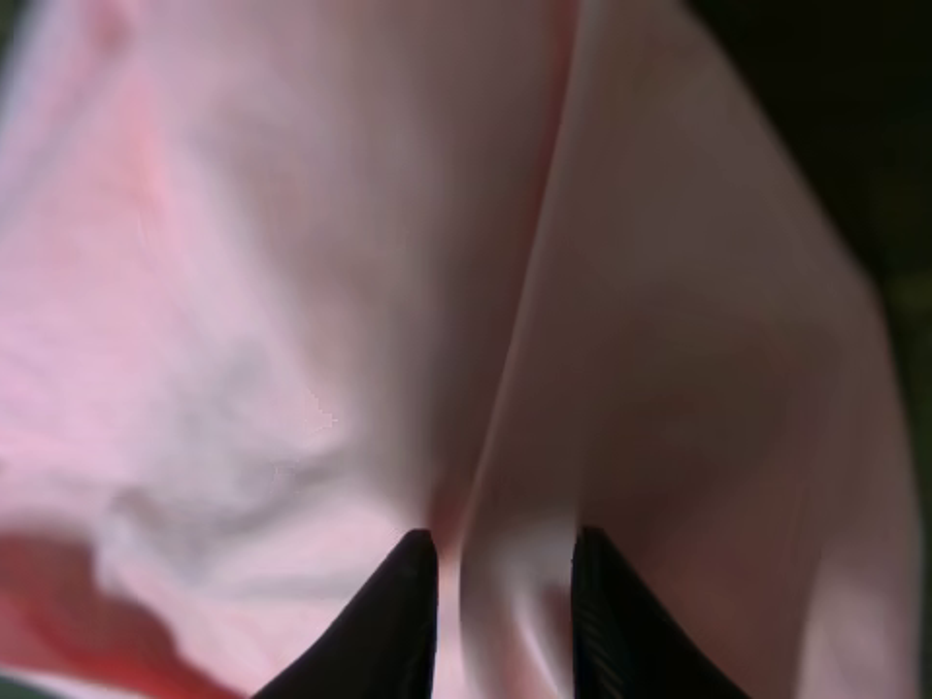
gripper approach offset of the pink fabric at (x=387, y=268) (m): 0.074
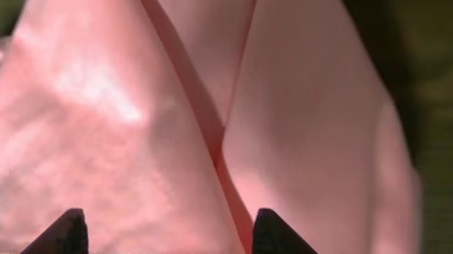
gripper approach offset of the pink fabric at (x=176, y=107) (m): 0.051
